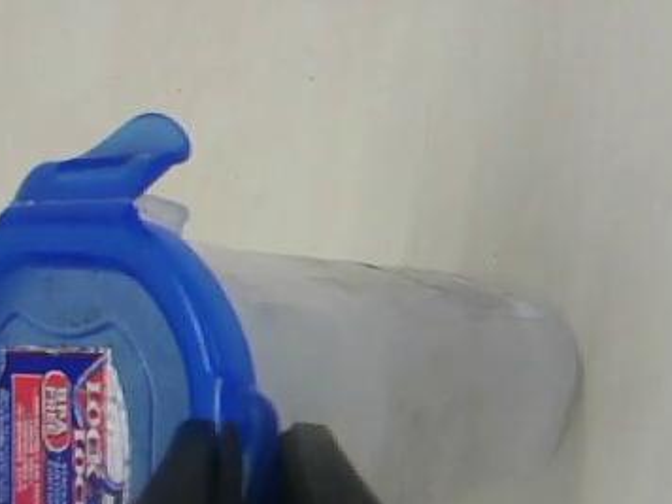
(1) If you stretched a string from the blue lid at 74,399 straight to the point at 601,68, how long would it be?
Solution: ~200 millimeters
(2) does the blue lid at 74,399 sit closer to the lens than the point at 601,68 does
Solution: Yes
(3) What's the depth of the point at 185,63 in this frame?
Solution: ~381 millimeters
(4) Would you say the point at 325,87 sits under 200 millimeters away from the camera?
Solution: No
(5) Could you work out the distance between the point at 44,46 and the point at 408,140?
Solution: ~206 millimeters
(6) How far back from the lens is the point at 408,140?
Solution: ~320 millimeters
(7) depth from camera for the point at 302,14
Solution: ~347 millimeters
